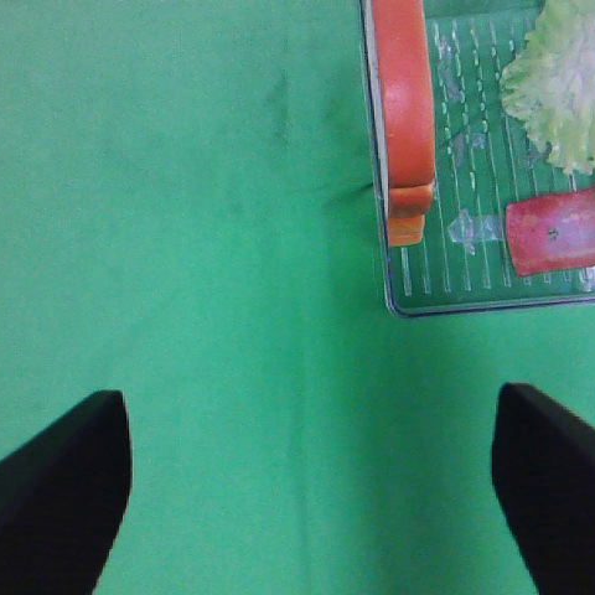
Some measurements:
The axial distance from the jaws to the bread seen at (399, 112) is 126mm.
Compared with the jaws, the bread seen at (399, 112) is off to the right.
